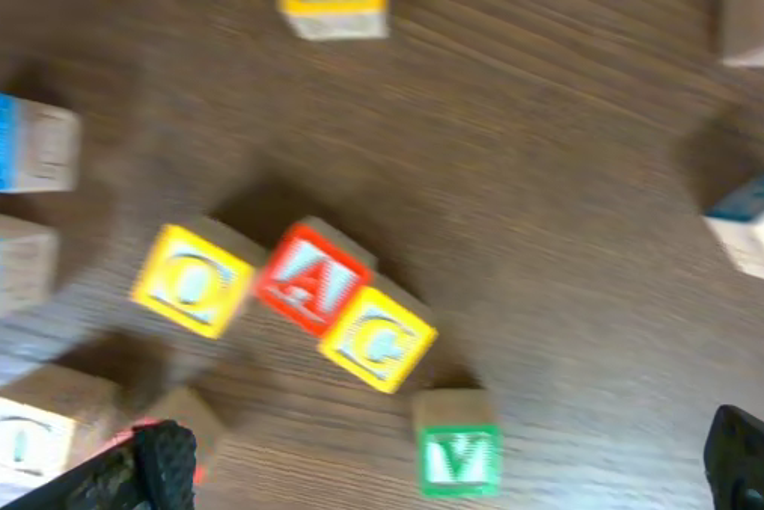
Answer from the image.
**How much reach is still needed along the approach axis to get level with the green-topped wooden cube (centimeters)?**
~7.0 cm

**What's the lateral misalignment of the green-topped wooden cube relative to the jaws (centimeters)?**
Right: 0.8 cm

